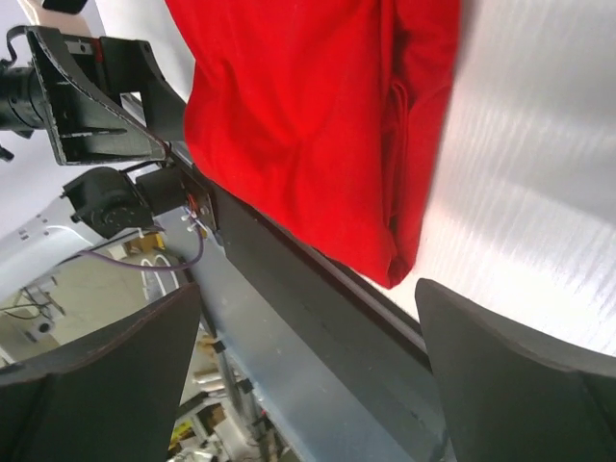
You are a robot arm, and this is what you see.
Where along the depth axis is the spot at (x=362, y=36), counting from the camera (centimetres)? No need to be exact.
16
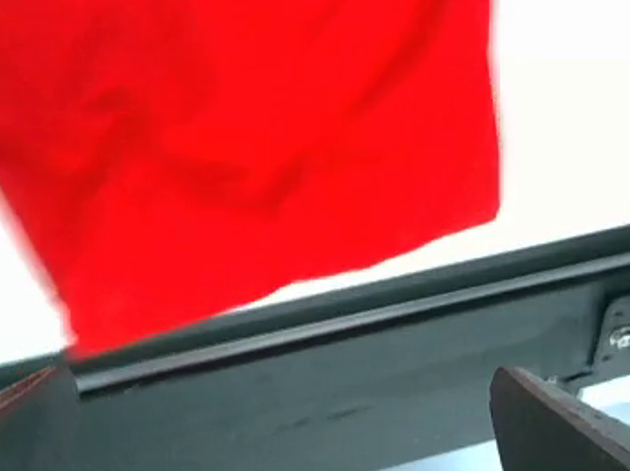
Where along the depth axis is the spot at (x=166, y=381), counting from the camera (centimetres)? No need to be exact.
40
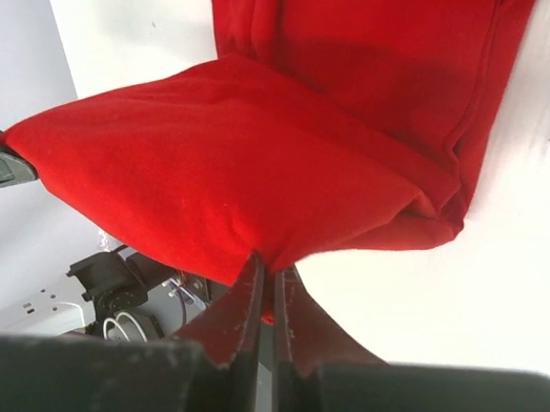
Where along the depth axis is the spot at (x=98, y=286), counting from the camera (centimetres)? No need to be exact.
55
